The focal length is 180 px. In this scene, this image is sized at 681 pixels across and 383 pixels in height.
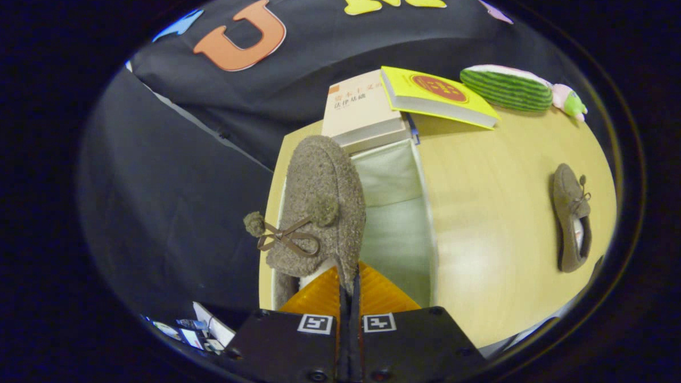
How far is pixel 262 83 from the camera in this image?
0.502 m

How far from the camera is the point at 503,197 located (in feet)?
0.773

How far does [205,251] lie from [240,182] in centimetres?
41.5

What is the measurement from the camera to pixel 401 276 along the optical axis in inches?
10.70

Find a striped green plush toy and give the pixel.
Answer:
[510,88]

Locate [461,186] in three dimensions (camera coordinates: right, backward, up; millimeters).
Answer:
(227, -290, 9)

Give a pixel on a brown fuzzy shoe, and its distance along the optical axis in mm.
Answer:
(319, 205), 126 mm

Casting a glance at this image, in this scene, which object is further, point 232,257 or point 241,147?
point 241,147

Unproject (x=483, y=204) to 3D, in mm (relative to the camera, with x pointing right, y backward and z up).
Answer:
(257, -255, -27)

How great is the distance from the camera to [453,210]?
28.1 cm

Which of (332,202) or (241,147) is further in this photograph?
(241,147)

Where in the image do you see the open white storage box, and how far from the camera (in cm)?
[396,210], 33.2 cm

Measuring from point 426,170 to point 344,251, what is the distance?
297mm

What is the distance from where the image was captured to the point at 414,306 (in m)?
0.072

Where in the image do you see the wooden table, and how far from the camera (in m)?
(490, 210), 0.242 m

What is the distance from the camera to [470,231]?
24.8 centimetres

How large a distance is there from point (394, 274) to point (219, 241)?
778 millimetres

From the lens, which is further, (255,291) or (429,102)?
(255,291)

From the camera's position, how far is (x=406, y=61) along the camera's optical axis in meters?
0.406

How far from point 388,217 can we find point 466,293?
22.7 centimetres

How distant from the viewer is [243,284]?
73.8 cm
